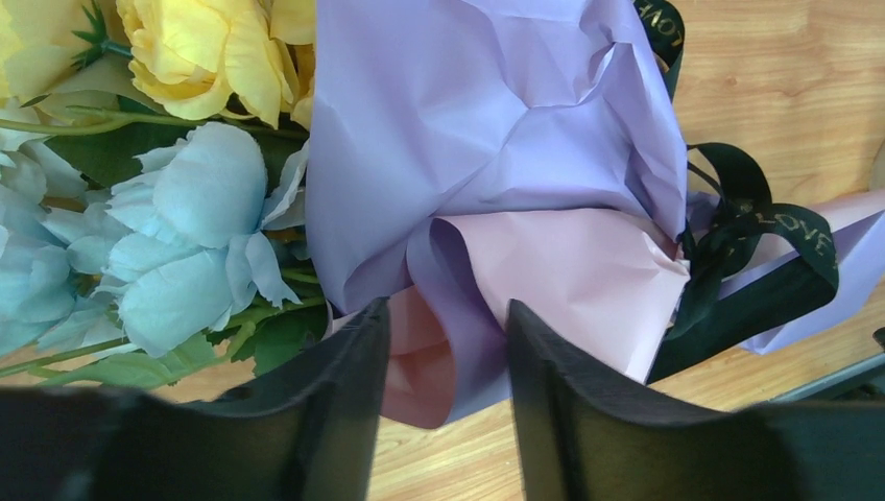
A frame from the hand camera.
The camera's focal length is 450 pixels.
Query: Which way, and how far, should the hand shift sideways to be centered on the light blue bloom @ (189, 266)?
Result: 67 millimeters left.
